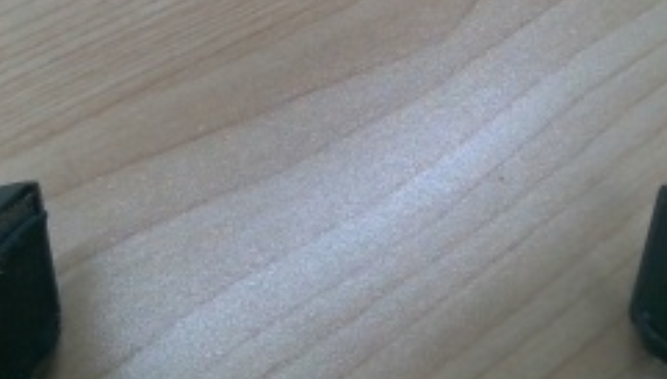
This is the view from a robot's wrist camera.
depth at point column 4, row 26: 0.144 m
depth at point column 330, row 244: 0.127 m
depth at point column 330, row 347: 0.118 m
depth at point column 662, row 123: 0.144 m
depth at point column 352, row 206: 0.130 m
